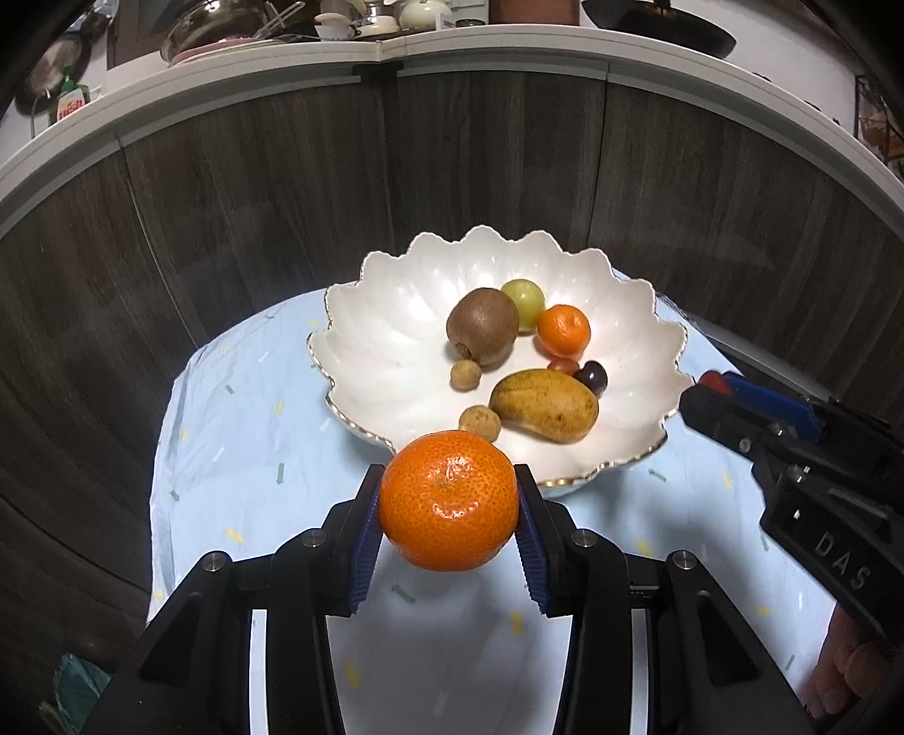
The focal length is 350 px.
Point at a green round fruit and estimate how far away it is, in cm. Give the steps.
Location: (522, 292)
Endpoints: (515, 279), (536, 322)
Apparent size = sqrt((536 - 515)**2 + (322 - 279)**2) = 48 px
Real size ~ 4.3 cm
Depth = focal length * real size / apparent size = 350 * 4.3 / 48 = 31.4 cm
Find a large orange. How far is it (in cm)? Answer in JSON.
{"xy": [450, 488], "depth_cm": 9.3}
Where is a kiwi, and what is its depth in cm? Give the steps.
Location: (481, 325)
Endpoints: (464, 357), (503, 293)
Apparent size = sqrt((503 - 464)**2 + (357 - 293)**2) = 75 px
Real size ~ 6.0 cm
Depth = focal length * real size / apparent size = 350 * 6.0 / 75 = 28.0 cm
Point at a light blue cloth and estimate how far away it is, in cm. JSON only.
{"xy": [252, 463], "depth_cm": 22.8}
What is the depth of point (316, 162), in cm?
43.3
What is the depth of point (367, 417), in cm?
21.1
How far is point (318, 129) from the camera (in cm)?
39.9
